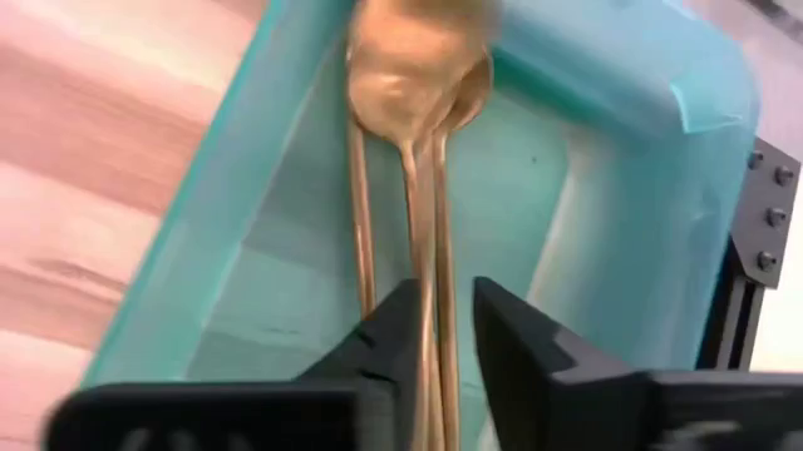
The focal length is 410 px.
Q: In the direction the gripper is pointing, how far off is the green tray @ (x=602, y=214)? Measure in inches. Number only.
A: 2.6
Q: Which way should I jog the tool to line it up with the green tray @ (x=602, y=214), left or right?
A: right
